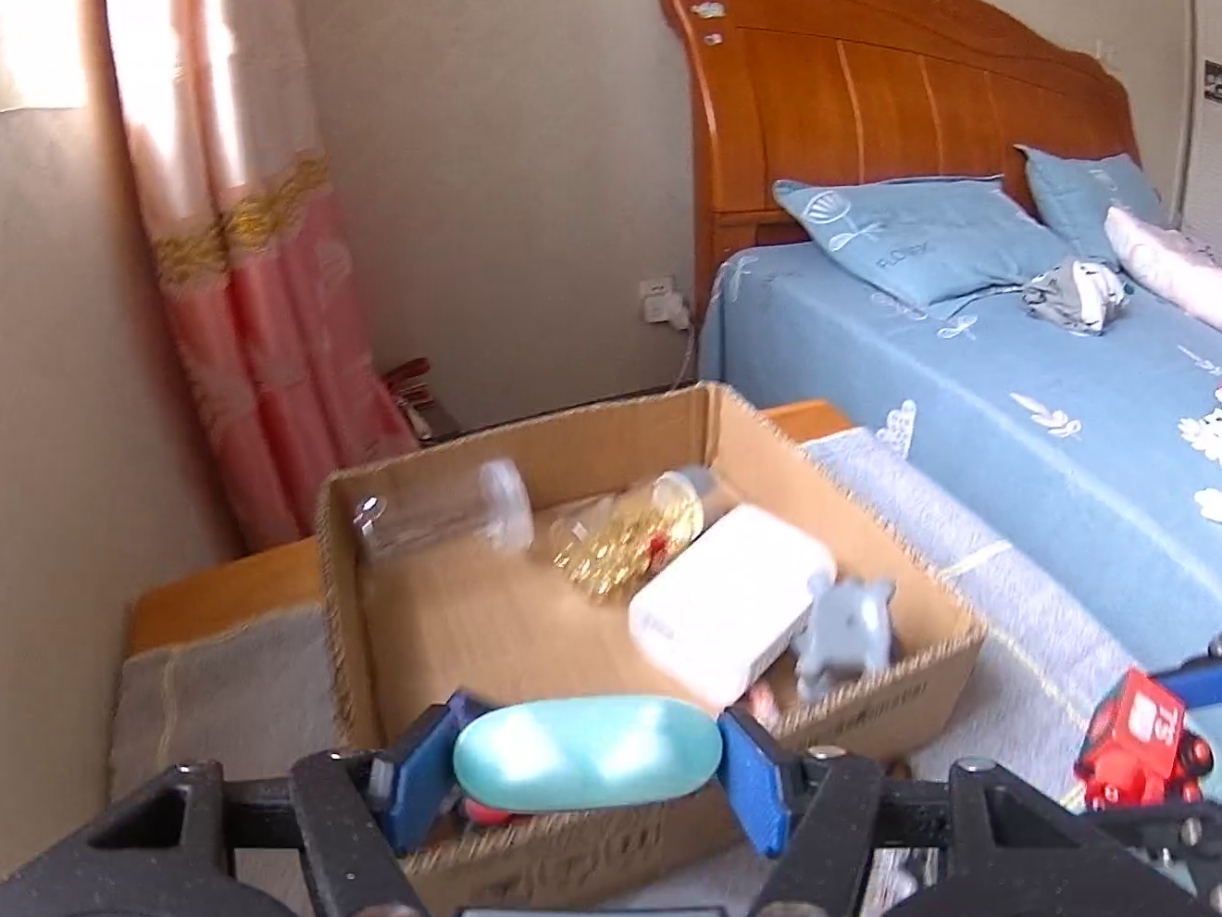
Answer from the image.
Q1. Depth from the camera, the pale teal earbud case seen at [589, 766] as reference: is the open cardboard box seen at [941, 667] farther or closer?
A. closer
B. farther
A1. B. farther

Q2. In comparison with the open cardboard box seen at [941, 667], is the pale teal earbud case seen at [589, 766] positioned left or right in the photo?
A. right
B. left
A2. B. left

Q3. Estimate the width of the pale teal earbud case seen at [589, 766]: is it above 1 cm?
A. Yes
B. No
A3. A. Yes

